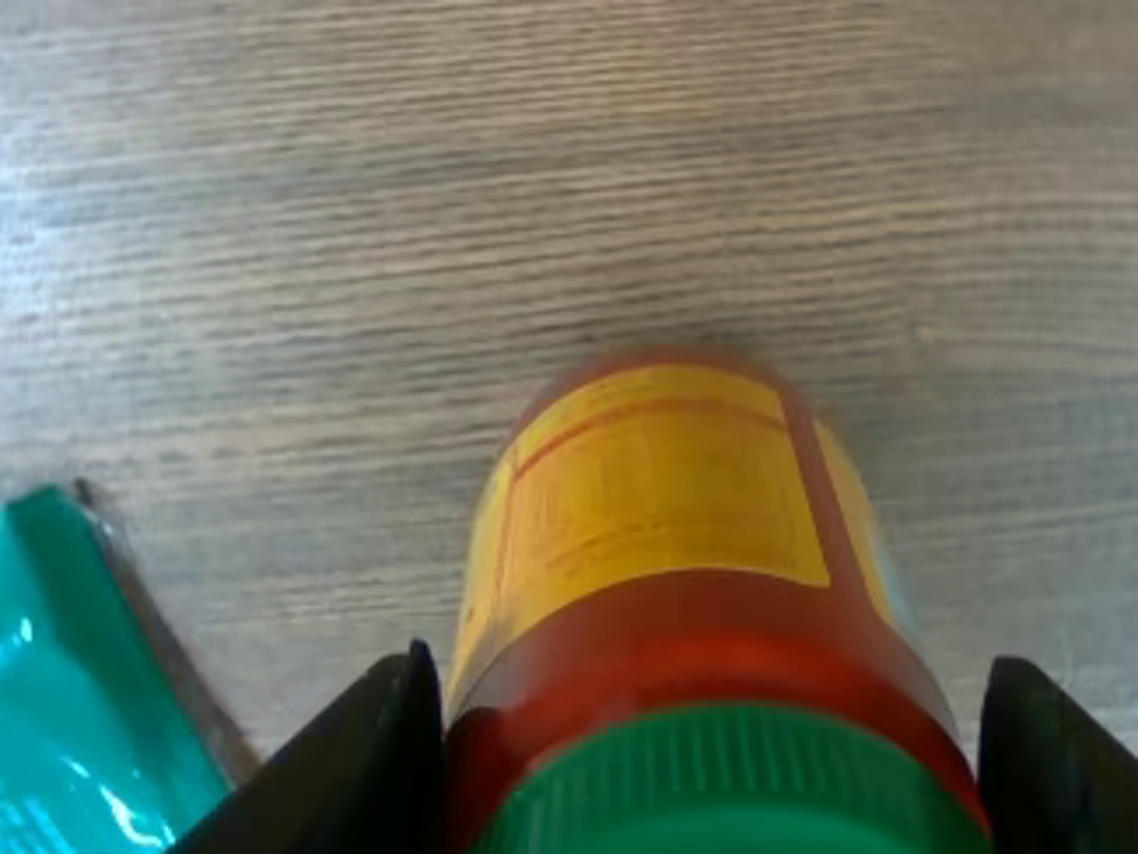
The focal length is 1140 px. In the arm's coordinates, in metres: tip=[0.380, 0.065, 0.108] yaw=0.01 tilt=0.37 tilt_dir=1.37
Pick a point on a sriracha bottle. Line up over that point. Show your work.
Sriracha bottle: pixel (667, 544)
Going straight down, the gripper lands at: (708, 715)
Gap right in the picture ≈ -0.003 m
Gap up in the picture ≈ 0.013 m
Picture right, in the arm's axes = (cos(yaw), sin(yaw)) = (cos(0.01), sin(0.01)) = (1.000, 0.010)
Picture up, in the arm's axes = (-sin(yaw), cos(yaw)) = (-0.010, 1.000)
Move = gap right × picture right + gap up × picture up = -0.003 × (1.000, 0.010) + 0.013 × (-0.010, 1.000) = (-0.003, 0.013) m
Goal = tip + move = (0.380, 0.065) + (-0.003, 0.013) = (0.377, 0.078) m
Length of the move = √((-0.003)² + 0.013²) = 0.013 m
Lined up before moving (within 0.02 m)? 0.013 < 0.02, so yes
